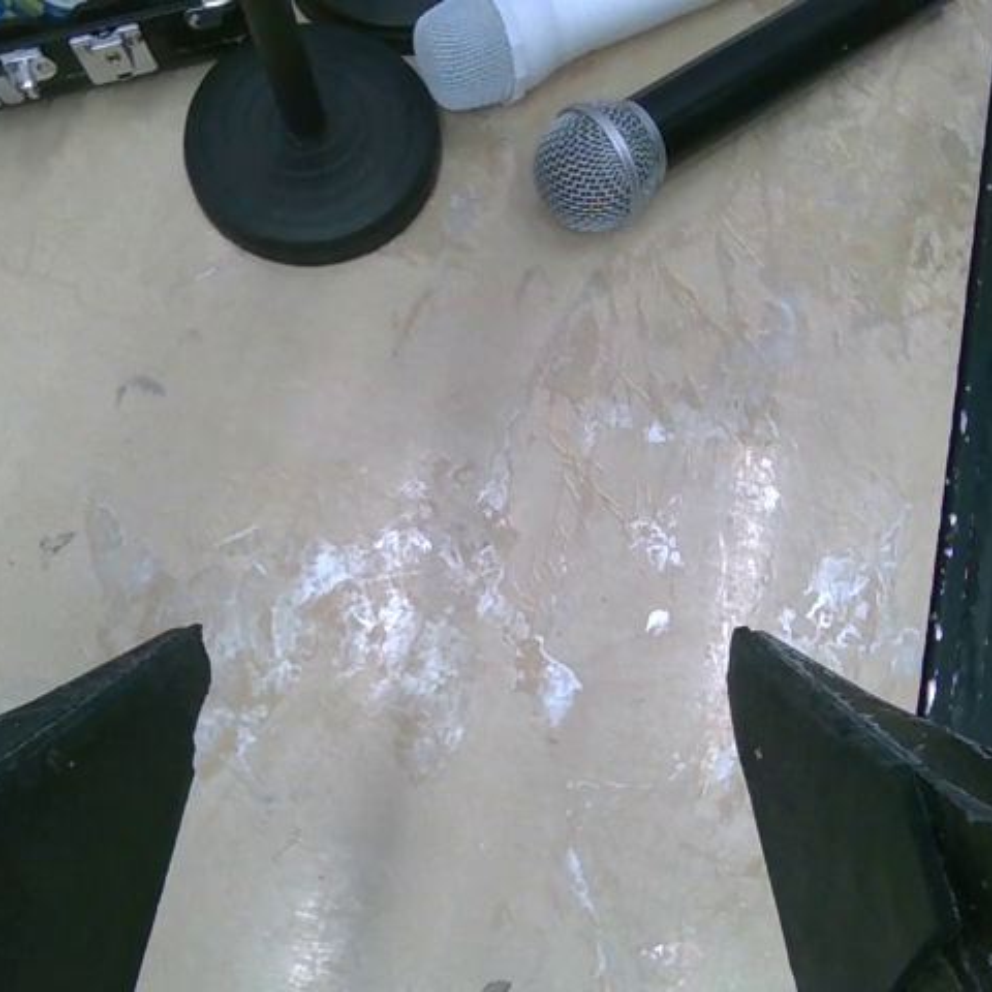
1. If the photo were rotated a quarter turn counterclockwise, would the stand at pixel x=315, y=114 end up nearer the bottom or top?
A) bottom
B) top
A
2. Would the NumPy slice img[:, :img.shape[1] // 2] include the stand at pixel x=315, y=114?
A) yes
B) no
A
